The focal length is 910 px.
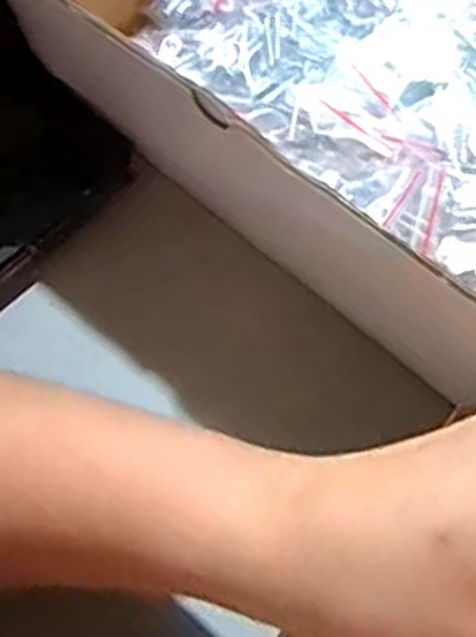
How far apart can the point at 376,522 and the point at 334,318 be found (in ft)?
0.512

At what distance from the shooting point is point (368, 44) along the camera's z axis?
0.374 metres

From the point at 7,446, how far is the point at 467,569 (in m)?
0.138

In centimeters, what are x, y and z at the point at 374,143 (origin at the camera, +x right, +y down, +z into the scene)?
(5.5, -7.0, 35.7)

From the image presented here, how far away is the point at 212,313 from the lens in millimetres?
397

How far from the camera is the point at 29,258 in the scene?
41.0 cm

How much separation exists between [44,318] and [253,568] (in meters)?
0.195

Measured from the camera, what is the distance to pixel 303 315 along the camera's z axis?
0.386 meters

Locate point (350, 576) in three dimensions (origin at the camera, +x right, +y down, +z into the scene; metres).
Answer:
(0.028, 0.063, 0.233)

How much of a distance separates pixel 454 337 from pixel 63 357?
0.175 metres

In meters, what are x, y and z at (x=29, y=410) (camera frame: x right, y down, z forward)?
(-0.062, 0.027, 0.292)

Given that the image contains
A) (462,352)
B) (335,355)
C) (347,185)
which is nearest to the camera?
(462,352)

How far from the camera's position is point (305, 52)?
0.395 meters

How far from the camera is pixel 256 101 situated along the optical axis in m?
0.399

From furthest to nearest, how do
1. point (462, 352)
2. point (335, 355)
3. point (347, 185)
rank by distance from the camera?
point (335, 355) > point (347, 185) > point (462, 352)

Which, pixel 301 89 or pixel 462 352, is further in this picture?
pixel 301 89

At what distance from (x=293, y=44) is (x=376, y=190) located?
0.099 m

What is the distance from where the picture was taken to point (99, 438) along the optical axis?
0.283m

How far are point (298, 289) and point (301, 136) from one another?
6.5 centimetres

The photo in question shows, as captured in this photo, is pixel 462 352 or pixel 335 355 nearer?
pixel 462 352

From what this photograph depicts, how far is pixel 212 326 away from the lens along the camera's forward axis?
39.7 centimetres

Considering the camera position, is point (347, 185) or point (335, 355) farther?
point (335, 355)

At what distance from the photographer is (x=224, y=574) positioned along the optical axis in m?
0.251
